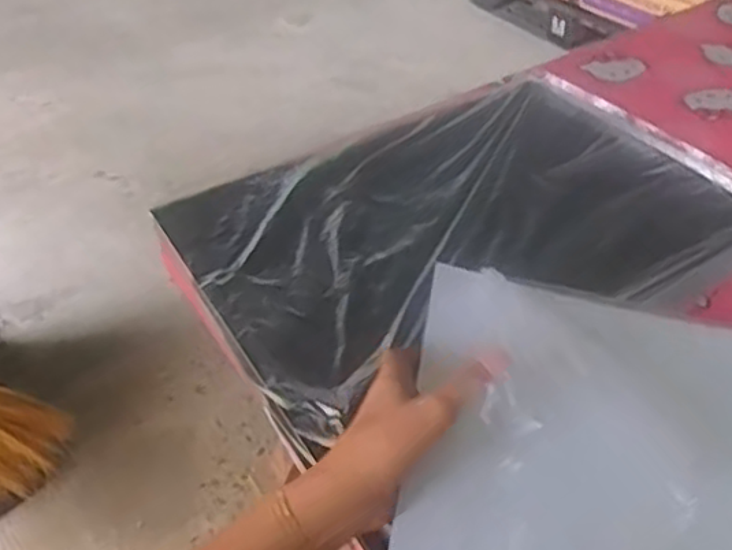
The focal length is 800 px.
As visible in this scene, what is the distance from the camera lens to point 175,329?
194.5 centimetres

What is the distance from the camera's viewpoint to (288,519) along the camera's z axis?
1.489ft

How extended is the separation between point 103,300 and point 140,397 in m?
0.444

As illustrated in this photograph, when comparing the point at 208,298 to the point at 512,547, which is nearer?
the point at 512,547

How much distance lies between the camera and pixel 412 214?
81.5 cm

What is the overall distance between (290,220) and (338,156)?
0.116m

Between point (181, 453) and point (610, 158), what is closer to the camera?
point (610, 158)

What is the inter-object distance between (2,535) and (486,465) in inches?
58.72

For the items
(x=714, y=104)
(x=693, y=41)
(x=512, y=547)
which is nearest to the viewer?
(x=512, y=547)

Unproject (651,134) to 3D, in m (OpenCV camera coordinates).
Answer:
(0.324, -0.159, 0.915)

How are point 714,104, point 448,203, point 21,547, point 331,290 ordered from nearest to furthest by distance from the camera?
point 331,290, point 448,203, point 714,104, point 21,547

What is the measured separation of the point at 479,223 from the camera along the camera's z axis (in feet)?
2.614

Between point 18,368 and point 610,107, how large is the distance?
1614 millimetres

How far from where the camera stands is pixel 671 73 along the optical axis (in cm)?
104.5

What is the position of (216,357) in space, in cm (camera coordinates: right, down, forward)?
(-35.1, 19.4, 188.3)

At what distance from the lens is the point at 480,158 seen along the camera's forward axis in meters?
0.888

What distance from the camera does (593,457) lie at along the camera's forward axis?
1.616 ft

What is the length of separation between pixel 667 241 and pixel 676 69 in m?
0.403

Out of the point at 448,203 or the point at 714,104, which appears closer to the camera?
the point at 448,203

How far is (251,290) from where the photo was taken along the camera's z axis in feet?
2.402

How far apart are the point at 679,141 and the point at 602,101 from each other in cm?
11.4

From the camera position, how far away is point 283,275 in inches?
29.46

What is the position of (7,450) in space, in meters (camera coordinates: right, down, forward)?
(-0.675, 0.331, 1.503)
